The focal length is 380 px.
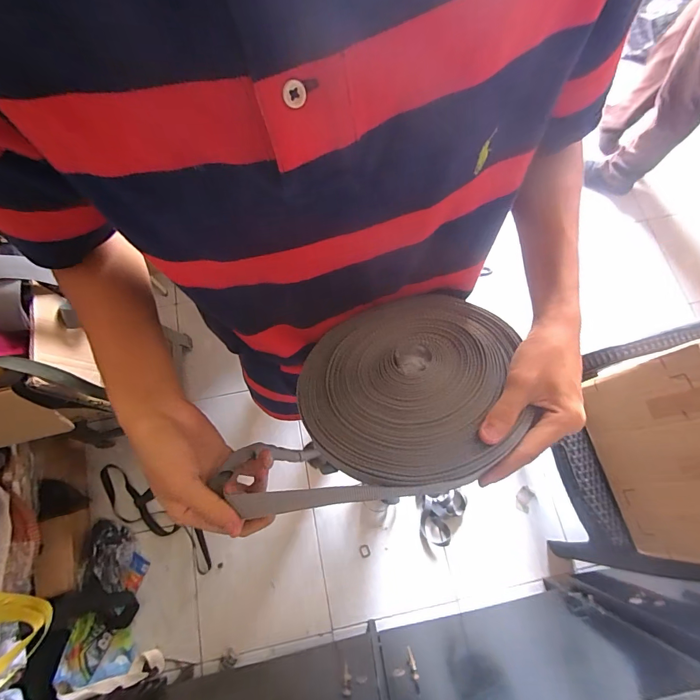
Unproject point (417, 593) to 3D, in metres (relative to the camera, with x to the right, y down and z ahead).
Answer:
(0.213, 0.769, 1.188)

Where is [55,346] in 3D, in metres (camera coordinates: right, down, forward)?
(-0.523, -0.005, 0.668)

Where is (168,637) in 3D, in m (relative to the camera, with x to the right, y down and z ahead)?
(-0.540, 0.854, 1.119)

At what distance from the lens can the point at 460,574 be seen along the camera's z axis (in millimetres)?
1196

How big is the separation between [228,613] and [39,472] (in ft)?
2.23

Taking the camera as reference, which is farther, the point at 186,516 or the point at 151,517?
the point at 151,517

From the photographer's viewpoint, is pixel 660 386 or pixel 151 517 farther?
pixel 151 517

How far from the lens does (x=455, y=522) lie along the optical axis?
121.5 cm

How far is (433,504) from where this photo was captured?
1.22 meters

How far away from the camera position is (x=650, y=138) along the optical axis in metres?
1.29

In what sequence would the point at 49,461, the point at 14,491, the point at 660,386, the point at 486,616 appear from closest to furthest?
the point at 660,386 < the point at 14,491 < the point at 49,461 < the point at 486,616

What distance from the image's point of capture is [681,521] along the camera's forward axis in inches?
31.14

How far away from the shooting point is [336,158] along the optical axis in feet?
0.63

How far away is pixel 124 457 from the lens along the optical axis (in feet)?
4.26

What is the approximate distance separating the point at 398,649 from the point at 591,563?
645 mm

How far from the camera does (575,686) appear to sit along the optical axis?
3.399 feet

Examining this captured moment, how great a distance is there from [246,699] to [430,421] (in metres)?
1.33

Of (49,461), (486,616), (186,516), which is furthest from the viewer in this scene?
(486,616)

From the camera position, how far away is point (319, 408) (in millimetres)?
323

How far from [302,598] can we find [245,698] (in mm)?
321

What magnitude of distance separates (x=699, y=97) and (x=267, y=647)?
2.12 m

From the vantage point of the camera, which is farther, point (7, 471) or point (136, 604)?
point (136, 604)

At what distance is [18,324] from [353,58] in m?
0.71
